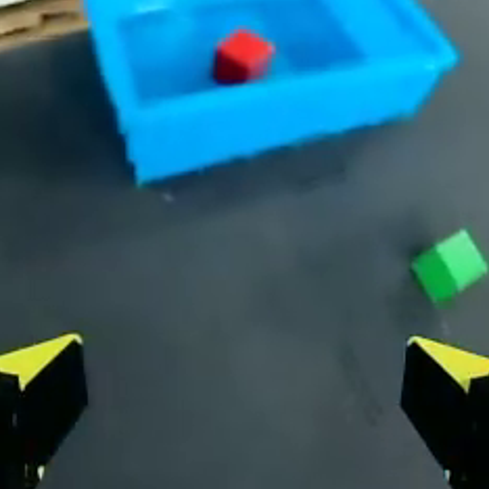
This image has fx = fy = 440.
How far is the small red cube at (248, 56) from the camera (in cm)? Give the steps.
True size ≈ 3.8 cm
Edges: (216, 56), (272, 56)
Size in the image = 272 - 216 = 56 px
Depth = focal length * true size / size in the image = 440 * 3.8 / 56 = 29.9 cm
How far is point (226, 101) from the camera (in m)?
0.216
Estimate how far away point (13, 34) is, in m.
1.261
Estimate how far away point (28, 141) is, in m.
0.263
